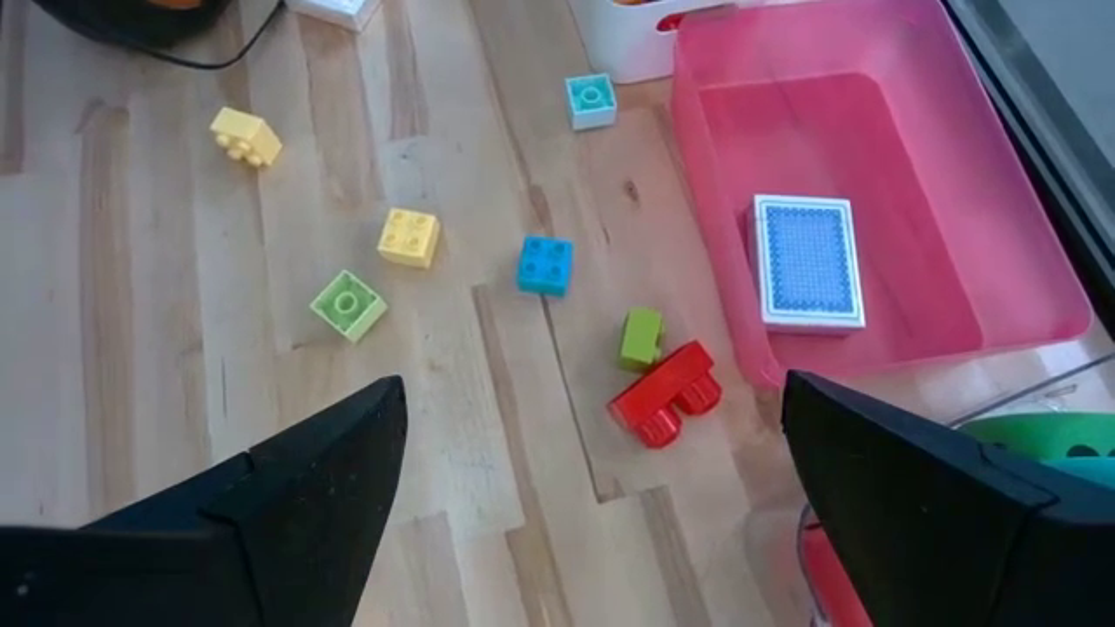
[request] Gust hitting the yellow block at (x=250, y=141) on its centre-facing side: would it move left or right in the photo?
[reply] left
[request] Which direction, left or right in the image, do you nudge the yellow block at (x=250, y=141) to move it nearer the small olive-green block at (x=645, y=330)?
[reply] right
